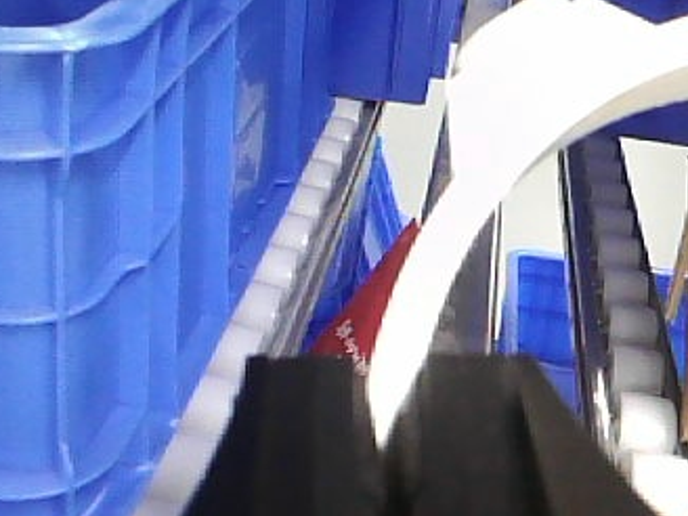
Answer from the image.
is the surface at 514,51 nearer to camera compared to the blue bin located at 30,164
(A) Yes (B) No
(A) Yes

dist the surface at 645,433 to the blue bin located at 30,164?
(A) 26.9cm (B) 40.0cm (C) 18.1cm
(A) 26.9cm

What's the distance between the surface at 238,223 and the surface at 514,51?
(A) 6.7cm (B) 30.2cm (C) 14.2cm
(B) 30.2cm

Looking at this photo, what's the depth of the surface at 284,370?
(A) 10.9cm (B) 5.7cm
(A) 10.9cm

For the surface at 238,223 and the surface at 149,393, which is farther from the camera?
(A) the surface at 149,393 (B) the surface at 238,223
(B) the surface at 238,223

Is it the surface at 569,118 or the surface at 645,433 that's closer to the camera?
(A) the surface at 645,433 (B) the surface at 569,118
(B) the surface at 569,118

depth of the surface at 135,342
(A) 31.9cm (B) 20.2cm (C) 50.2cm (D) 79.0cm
(A) 31.9cm

